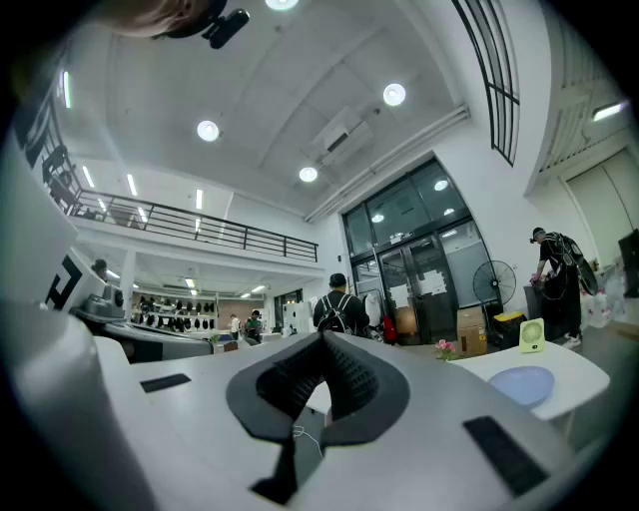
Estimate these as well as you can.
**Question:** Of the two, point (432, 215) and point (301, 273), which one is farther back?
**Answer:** Point (301, 273).

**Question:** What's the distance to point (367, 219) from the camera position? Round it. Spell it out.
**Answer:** Five hundred twenty-one centimetres.

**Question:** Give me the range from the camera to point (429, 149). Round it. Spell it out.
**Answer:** Three hundred thirty-three centimetres.

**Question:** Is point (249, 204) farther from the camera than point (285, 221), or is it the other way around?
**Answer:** Point (285, 221).

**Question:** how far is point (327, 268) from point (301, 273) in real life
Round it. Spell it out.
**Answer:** One hundred twelve centimetres.

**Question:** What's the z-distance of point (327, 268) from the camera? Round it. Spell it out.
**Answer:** Five hundred eighty-six centimetres.

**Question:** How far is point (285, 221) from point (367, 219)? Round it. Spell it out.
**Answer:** Three hundred twenty-one centimetres.

